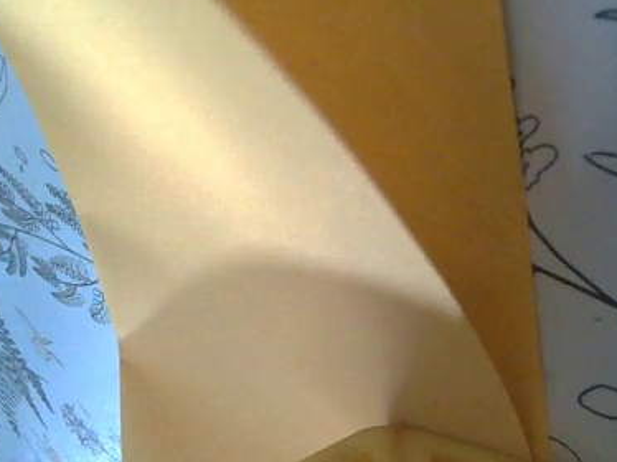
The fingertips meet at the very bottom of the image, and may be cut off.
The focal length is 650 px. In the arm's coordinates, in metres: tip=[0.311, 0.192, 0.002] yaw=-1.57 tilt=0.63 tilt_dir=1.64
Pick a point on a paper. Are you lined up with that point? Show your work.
Paper: at (286, 319)
Spot straight below the gripper: (410, 456)
Gap right in the picture ≈ -0.019 m
Gap up in the picture ≈ 0.019 m
Picture right, in the arm's axes = (cos(yaw), sin(yaw)) = (cos(-1.57), sin(-1.57)) = (0.001, -1.000)
Picture up, in the arm's axes = (-sin(yaw), cos(yaw)) = (1.000, 0.001)
Move = gap right × picture right + gap up × picture up = -0.019 × (0.001, -1.000) + 0.019 × (1.000, 0.001) = (0.019, 0.019) m
Target = tip + move = (0.311, 0.192) + (0.019, 0.019) = (0.330, 0.211) m
Length of the move = √(0.019² + 0.019²) = 0.027 m
Lined up (within 0.02 m)? 0.027 ≥ 0.02, so no
